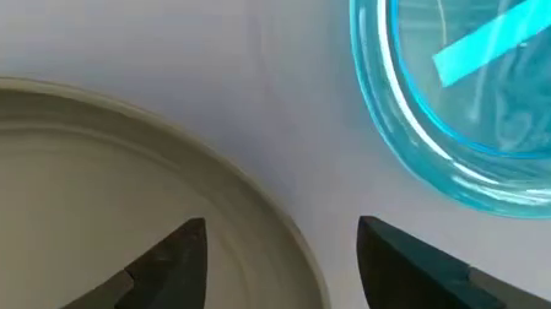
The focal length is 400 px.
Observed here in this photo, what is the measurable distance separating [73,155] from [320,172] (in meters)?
0.081

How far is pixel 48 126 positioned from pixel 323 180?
9.0 cm

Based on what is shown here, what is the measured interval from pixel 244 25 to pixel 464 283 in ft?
0.285

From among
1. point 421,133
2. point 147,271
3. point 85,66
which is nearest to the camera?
point 147,271

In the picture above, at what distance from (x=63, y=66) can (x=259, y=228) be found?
0.266 ft

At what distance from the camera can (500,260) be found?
160 millimetres

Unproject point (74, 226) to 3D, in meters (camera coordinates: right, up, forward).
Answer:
(-0.068, -0.024, 0.129)

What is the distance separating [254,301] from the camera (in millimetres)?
150

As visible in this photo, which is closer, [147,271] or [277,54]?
[147,271]

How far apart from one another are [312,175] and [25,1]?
10.0 centimetres

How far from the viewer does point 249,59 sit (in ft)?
0.397

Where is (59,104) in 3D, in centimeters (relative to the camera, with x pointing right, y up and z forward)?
(-6.5, 1.5, 11.6)

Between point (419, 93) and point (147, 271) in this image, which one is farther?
point (419, 93)

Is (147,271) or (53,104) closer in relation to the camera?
(147,271)

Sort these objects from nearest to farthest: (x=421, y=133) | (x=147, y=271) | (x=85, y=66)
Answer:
(x=147, y=271), (x=85, y=66), (x=421, y=133)

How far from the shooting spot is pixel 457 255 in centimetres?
15.6

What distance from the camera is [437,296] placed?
0.071m

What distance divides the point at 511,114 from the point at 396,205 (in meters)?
0.046

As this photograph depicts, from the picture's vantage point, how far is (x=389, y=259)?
87mm

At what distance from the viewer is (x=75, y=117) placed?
0.118 m

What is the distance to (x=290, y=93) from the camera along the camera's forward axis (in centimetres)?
12.6

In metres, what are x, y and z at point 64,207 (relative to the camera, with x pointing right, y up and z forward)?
(-0.070, -0.018, 0.127)

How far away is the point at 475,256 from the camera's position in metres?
0.158
